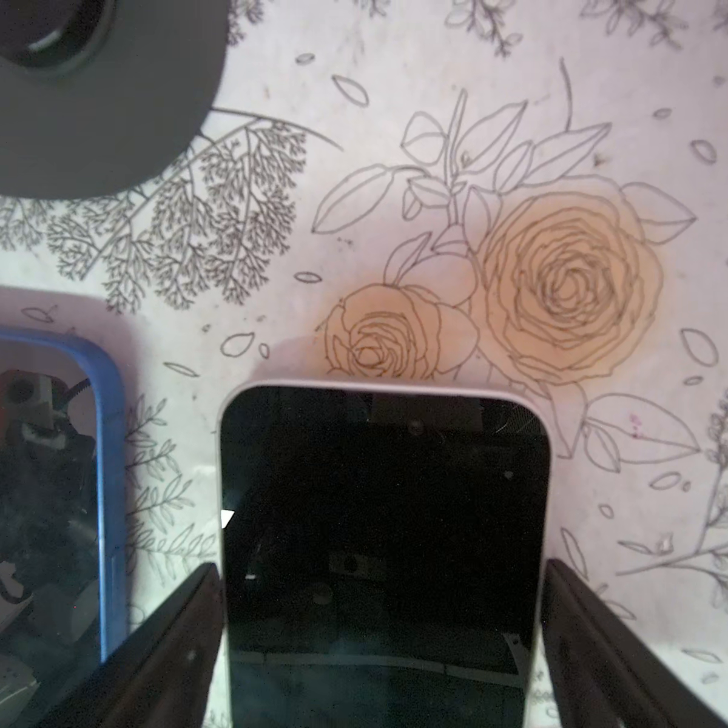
Input: am I lined up on the phone at x=384, y=486 to within 1.5 centimetres
Output: no
